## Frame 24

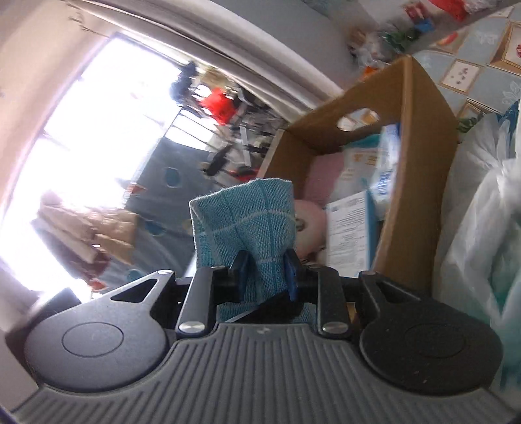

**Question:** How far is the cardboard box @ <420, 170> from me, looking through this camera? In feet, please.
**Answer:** 0.6

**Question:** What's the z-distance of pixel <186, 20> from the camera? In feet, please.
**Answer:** 3.9

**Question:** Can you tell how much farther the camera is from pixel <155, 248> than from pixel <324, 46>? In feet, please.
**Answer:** 3.0

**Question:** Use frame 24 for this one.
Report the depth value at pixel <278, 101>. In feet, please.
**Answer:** 5.3

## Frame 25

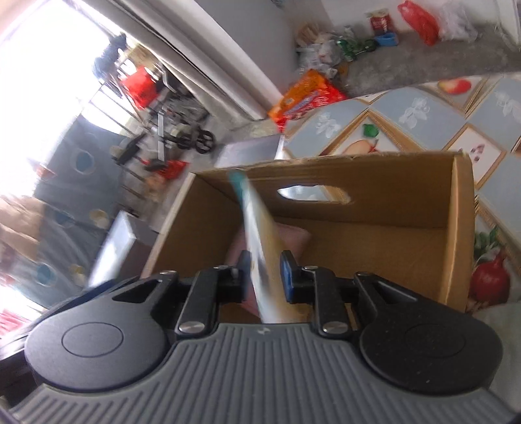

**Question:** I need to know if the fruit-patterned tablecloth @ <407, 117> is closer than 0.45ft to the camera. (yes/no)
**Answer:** No.

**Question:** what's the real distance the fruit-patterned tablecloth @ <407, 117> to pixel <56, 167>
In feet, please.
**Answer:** 7.9

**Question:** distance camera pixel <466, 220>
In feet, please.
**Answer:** 0.4

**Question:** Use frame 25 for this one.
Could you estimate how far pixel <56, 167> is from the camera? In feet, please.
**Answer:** 5.1

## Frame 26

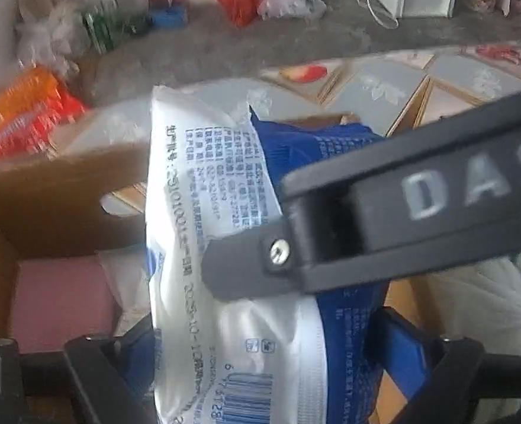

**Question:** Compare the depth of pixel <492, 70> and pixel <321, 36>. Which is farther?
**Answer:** pixel <321, 36>

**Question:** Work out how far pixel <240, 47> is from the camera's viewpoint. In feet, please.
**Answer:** 4.7

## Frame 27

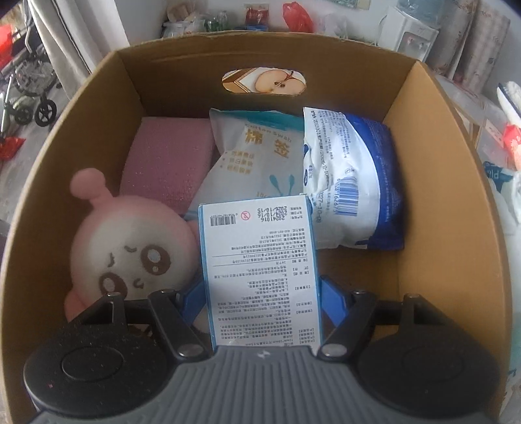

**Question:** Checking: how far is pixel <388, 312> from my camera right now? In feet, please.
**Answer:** 0.3

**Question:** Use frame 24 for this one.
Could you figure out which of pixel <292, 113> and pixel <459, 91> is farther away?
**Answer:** pixel <292, 113>

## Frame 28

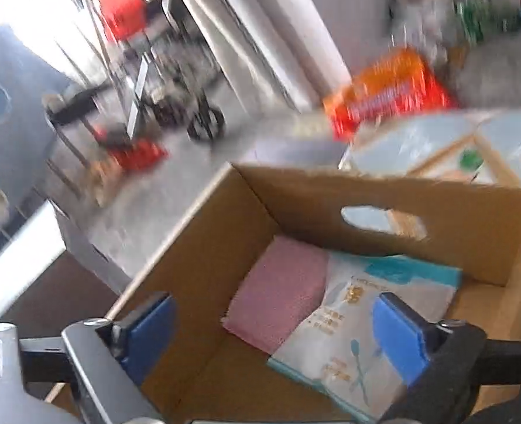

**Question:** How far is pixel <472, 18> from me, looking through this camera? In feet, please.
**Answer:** 4.5

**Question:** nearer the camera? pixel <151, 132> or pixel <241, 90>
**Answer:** pixel <241, 90>

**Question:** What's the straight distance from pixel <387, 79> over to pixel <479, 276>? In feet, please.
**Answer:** 3.9

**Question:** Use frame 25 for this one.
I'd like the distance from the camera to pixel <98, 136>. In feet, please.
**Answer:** 6.0

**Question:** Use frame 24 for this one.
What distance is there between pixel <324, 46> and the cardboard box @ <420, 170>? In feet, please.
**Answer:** 5.1

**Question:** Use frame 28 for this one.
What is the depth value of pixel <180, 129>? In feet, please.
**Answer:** 6.7

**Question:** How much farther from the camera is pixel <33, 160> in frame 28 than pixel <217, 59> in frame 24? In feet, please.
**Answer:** 2.6

